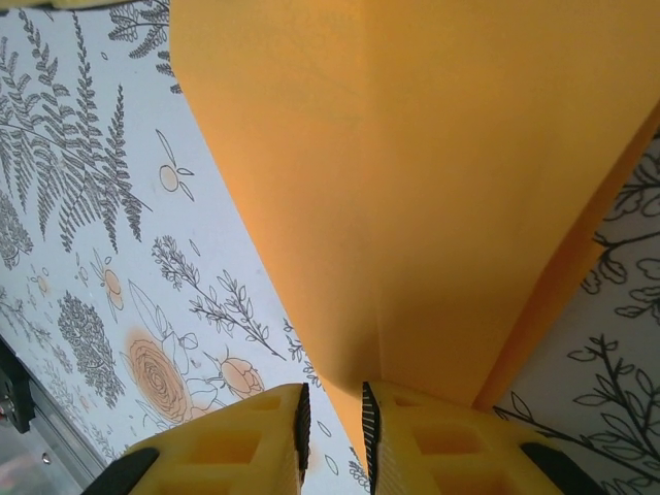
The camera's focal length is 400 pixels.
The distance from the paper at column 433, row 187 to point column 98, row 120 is 5 in.
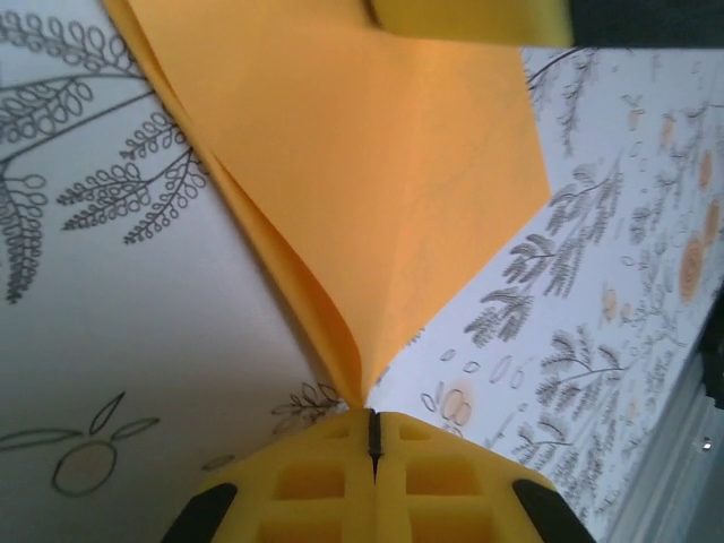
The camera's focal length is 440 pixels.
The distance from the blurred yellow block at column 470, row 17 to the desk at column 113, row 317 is 3 in.
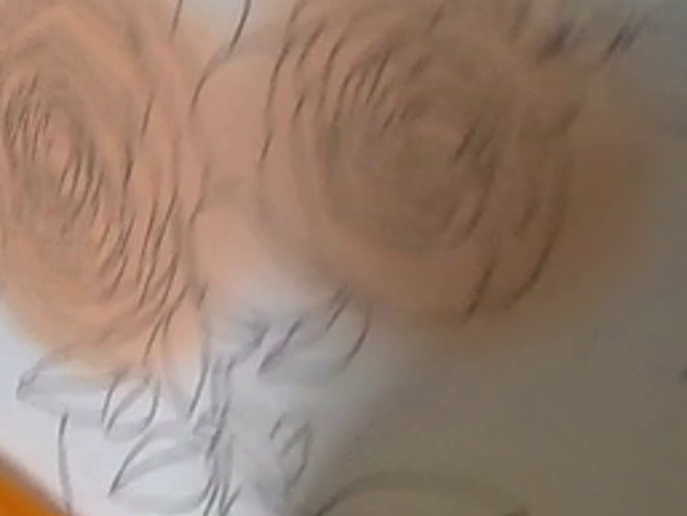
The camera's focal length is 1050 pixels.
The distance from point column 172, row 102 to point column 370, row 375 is 1 in.
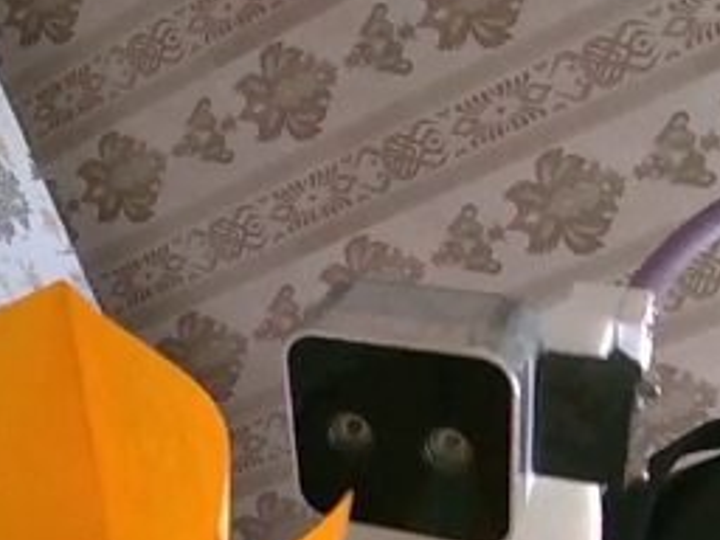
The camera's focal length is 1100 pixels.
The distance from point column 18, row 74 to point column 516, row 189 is 14 in.
